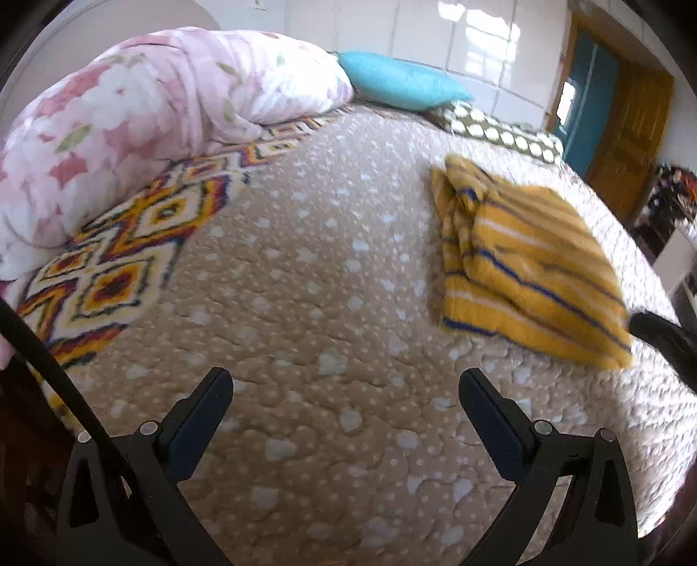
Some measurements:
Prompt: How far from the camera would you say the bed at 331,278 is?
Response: 20.4 centimeters

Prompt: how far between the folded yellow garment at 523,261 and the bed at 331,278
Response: 15.6 centimeters

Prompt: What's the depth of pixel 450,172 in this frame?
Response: 27.2 centimeters

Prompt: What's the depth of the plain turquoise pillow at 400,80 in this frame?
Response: 58.0 centimeters

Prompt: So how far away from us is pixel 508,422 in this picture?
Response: 6.6 centimeters

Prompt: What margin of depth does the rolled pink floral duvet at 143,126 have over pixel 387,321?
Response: 5.1 centimeters

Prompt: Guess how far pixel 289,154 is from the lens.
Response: 37.2 centimeters

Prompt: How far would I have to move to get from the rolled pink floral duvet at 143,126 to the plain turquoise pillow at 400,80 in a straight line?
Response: 67.1 centimeters

